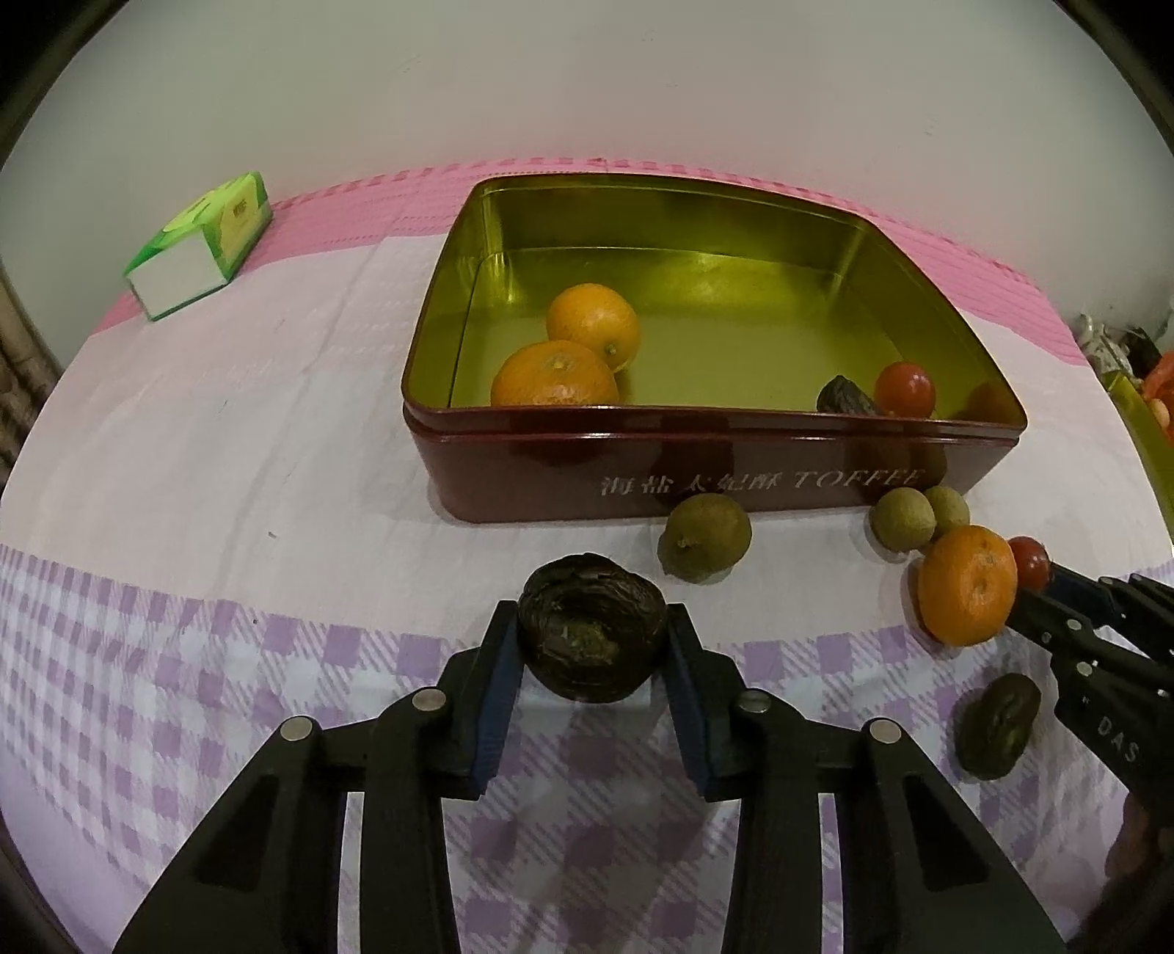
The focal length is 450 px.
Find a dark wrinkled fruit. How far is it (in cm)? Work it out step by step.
Position in the image: (588, 617)
Edges: (521, 596), (656, 663)
Size in pixels = sqrt((656 - 521)^2 + (663 - 596)^2) = 151 px
Real size ≈ 3.7 cm
Depth = focal length * real size / size in pixels = 450 * 3.7 / 151 = 11.0 cm
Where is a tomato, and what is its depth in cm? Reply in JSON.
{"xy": [907, 392], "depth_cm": 15.4}
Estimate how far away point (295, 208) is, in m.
0.30
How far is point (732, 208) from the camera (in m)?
0.21
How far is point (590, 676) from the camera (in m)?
0.10
